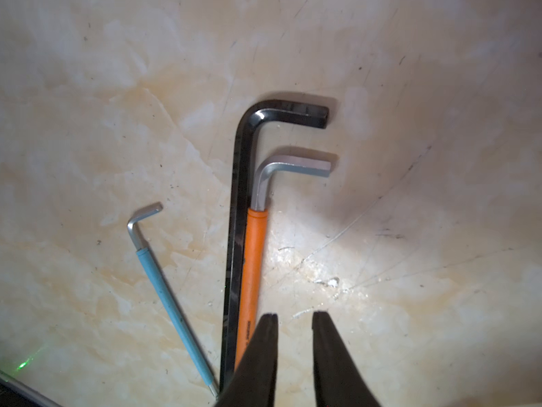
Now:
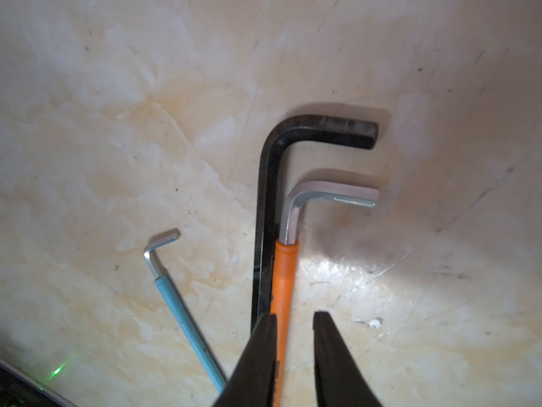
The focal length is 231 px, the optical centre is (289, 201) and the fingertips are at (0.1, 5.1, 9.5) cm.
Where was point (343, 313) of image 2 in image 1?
[306, 275]
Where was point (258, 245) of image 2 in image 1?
[232, 215]
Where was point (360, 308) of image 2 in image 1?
[320, 270]
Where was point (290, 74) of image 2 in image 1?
[261, 67]
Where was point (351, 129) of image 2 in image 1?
[309, 112]
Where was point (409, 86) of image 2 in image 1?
[352, 81]
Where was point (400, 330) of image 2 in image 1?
[353, 288]
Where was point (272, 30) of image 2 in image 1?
[247, 32]
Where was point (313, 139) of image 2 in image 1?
[279, 120]
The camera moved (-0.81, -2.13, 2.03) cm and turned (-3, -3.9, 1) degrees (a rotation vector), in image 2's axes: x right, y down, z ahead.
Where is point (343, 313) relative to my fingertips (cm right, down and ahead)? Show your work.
Match in image 1: (306, 275)
Lens distortion: small
With the camera's turn undone = (306, 275) rotated by (3, 3.9, -1) degrees = (323, 262)
Shift in y = 262 - 313 = -51 px
Pixels from centre = 262 - 201 = 61 px
Depth = (focal length * move down - pixels from centre * move ahead) / shift = (231 * (-2.13) - 61 * 2.03) / (-51) = (-492.03 - 123.83) / (-51) = -615.86 / (-51) = 12.1 cm
Right of the camera ≈ 2.8 cm
Down from the camera ≈ 5.5 cm
Offset = (right, down, depth) - fingertips = (2.8, 5.5, 12.1) - (0.1, 5.1, 9.5) = (2.7, 0.4, 2.6) cm
If I closed now, would that point be between the fingertips? no
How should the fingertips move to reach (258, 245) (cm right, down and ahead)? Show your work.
Match in image 1: (232, 215)
Lens distortion: small
With the camera's turn undone = (232, 215) rotated by (3, 3.9, -1) degrees = (249, 204)
Shift in y = 204 - 245 = -41 px
Pixels from centre = 204 - 201 = 3 px
Depth = (focal length * move down - pixels from centre * move ahead) / shift = (231 * (-2.13) - 3 * 2.03) / (-41) = (-492.03 - 6.09) / (-41) = -498.12 / (-41) = 12.1 cm
Right of the camera = (x - centre x) * depth / focal length = (258 - 289) * 12.1 / 231 = -1.6 cm
Down from the camera = (y - centre y) * depth / focal length = (245 - 201) * 12.1 / 231 = 2.3 cm
Offset = (right, down, depth) - fingertips = (-1.6, 2.3, 12.1) - (0.1, 5.1, 9.5) = (-1.7, -2.8, 2.6) cm
If I closed now, would that point be between the fingertips? no
